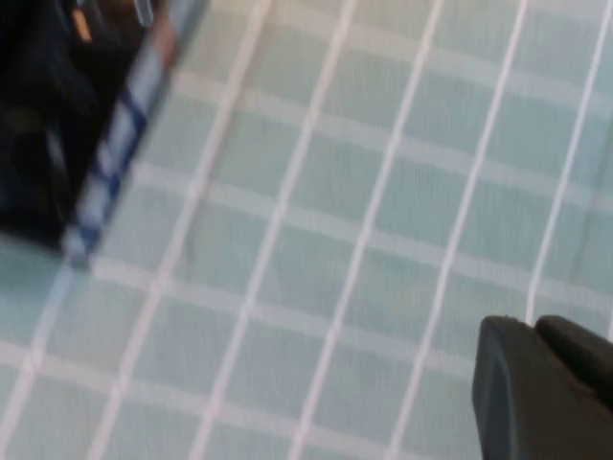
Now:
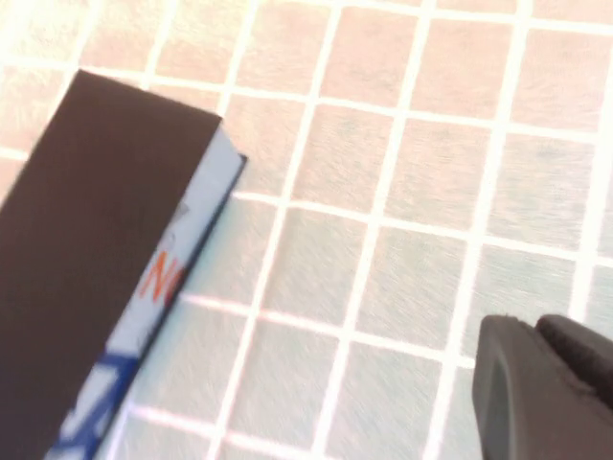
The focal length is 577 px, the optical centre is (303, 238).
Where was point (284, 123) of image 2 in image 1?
out of view
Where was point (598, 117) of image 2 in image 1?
out of view
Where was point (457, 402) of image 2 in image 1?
[406, 132]
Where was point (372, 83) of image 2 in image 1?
out of view
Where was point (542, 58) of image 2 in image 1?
out of view
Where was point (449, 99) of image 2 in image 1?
out of view
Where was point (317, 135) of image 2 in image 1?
out of view
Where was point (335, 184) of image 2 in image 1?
out of view
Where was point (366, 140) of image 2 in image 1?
out of view
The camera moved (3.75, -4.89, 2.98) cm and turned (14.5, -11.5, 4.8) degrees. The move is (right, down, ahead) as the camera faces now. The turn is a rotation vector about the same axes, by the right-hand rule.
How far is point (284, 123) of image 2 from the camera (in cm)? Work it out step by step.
Same point in image 1: out of view, so can't triangulate
Estimated depth: about 25.5 cm
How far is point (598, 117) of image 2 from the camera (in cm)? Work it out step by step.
Same point in image 1: out of view, so can't triangulate
Estimated depth: about 23.0 cm
